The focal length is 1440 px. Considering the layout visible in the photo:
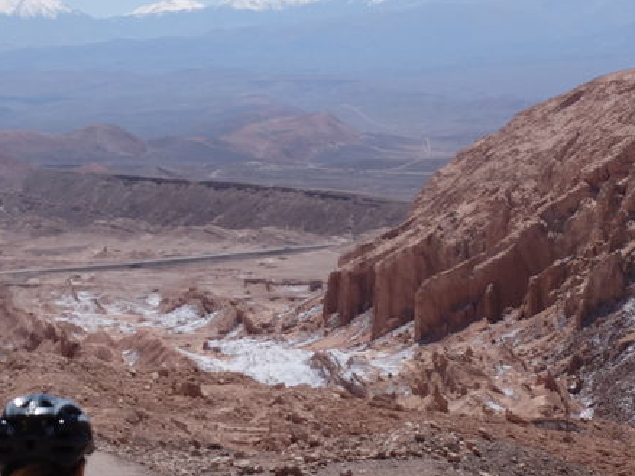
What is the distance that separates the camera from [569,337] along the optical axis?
3639cm

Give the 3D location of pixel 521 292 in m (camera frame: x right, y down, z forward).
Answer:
(5.81, 1.59, 41.63)

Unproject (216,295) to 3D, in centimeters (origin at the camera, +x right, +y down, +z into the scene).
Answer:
(-521, 298, 7409)

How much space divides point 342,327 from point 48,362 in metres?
22.0

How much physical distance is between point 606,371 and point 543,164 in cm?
1616

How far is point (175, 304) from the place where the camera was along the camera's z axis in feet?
225

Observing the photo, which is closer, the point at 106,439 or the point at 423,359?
the point at 106,439

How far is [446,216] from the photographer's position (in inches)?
1907

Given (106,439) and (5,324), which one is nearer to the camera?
(106,439)

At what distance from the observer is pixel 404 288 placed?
46154mm

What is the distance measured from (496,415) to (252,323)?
101 feet

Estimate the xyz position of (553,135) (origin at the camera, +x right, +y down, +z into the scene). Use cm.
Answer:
(814, -352, 5088)

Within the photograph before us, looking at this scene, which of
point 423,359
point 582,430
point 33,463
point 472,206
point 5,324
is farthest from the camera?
point 5,324

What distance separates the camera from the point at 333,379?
118 ft

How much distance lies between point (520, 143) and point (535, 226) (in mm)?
10377

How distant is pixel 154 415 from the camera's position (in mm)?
23007

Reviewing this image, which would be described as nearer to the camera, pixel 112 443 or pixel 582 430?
pixel 112 443

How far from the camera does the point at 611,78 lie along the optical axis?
173ft

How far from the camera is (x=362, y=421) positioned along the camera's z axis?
21.4m

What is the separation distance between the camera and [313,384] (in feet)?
118

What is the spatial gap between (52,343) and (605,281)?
1839 cm

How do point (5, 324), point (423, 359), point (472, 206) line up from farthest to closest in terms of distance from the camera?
point (5, 324)
point (472, 206)
point (423, 359)

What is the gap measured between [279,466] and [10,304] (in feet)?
195
